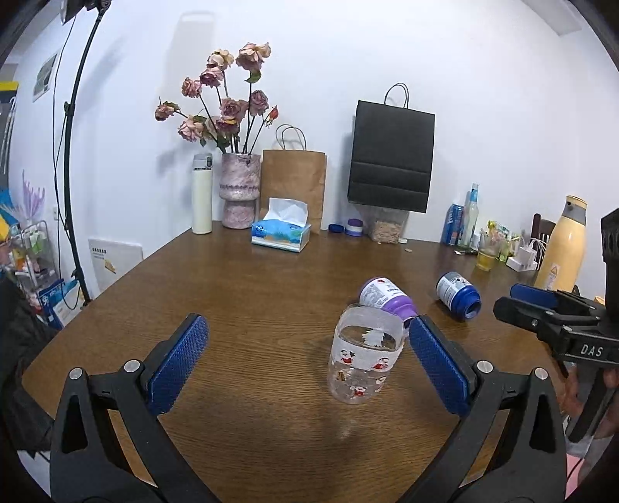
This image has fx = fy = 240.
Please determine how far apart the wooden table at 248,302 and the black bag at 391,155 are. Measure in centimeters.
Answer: 57.2
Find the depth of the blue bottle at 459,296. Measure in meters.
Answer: 0.355
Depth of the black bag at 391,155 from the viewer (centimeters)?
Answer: 64.8
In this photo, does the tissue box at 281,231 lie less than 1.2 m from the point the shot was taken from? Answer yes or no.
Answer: Yes
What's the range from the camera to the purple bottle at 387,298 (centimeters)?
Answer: 31.4
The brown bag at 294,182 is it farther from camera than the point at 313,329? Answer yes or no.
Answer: Yes
